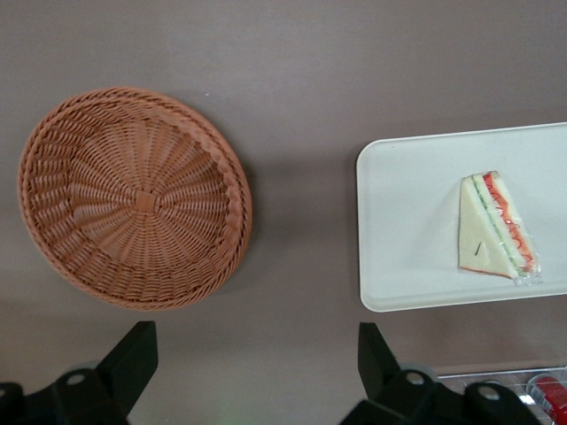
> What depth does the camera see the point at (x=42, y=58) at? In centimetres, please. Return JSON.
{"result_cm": 42.5}
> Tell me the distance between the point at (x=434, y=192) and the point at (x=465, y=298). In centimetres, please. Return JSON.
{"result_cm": 18.6}
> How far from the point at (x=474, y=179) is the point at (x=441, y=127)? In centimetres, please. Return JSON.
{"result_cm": 8.8}
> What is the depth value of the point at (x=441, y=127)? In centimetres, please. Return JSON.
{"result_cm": 45.9}
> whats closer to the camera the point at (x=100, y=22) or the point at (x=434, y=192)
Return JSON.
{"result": "point at (x=100, y=22)"}
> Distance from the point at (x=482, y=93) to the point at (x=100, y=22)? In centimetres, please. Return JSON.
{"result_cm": 48.8}
